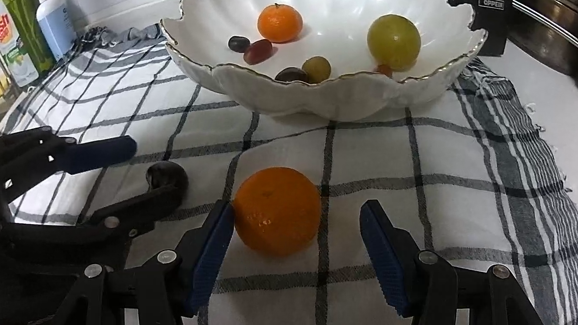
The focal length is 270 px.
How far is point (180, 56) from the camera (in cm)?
15.2
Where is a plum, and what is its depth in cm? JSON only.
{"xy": [167, 177], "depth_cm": 14.8}
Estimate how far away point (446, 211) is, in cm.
13.8
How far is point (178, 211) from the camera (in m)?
0.152
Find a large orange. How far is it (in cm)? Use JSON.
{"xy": [277, 209], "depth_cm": 11.8}
